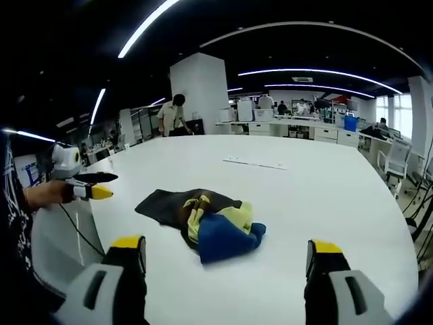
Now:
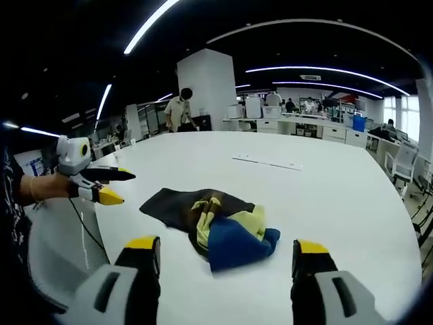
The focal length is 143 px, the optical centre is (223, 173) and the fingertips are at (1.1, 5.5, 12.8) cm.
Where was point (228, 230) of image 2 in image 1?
[216, 224]
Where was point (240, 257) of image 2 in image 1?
[228, 249]
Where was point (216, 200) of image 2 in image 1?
[205, 198]
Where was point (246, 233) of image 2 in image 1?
[233, 228]
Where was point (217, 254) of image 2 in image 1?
[207, 247]
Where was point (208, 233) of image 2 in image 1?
[198, 228]
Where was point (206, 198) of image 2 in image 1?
[196, 196]
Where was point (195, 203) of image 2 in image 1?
[186, 201]
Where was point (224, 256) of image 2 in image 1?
[214, 249]
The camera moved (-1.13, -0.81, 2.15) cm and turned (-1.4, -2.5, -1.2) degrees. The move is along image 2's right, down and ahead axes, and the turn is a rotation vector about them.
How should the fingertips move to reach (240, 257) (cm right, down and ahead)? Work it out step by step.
Match in image 1: (228, 249)
Lens distortion: too large to triangulate
Depth ~ 18.3 cm
Right of the camera ~ 2.5 cm
Down from the camera ~ 12.4 cm
Offset = (right, down, depth) - fingertips = (2.5, 12.4, 18.3) - (1.1, 5.5, 12.8) = (1.4, 6.9, 5.5) cm
Would closing now pinch that exact spot? no
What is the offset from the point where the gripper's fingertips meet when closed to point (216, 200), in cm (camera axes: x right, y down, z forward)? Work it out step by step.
Match in image 1: (205, 198)
Lens distortion: small
Corrected for the turn = (205, 198) rotated by (1.4, 2.5, 1.2) degrees = (211, 194)
Parallax in y = 194 - 200 = -6 px, too small to triangulate
Depth ~ 26.1 cm
Right of the camera ~ -1.4 cm
Down from the camera ~ 5.1 cm
Offset = (right, down, depth) - fingertips = (-1.4, 5.1, 26.1) - (1.1, 5.5, 12.8) = (-2.5, -0.4, 13.3) cm
Would closing now pinch that exact spot? no
